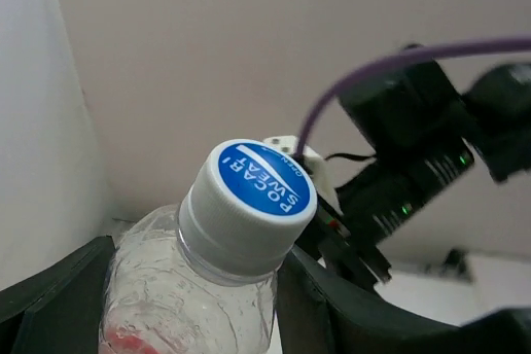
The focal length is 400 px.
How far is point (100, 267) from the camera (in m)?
0.132
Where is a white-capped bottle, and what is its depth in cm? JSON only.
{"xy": [185, 329], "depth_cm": 11.3}
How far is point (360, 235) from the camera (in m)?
0.319
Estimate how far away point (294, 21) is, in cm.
61.8
